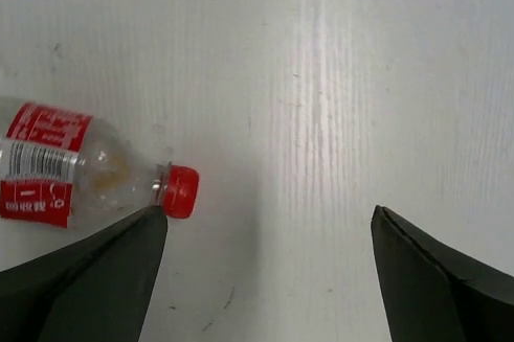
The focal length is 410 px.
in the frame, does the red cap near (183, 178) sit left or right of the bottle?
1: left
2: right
2: right
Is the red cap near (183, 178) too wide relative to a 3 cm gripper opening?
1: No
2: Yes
1: No
